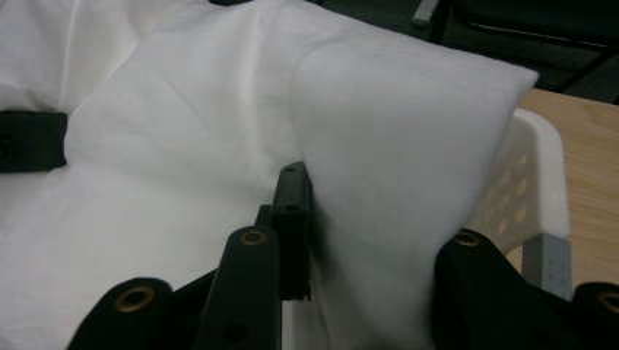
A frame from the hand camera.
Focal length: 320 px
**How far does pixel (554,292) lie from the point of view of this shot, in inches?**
Its depth is about 4.5 in.

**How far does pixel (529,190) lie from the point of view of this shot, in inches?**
5.7 in or so.

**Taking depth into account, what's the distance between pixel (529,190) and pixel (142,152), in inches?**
Straight line: 6.8 in.

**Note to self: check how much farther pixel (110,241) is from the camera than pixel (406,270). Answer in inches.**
Approximately 2.1 in.

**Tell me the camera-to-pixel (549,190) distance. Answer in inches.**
Estimated at 5.3 in.

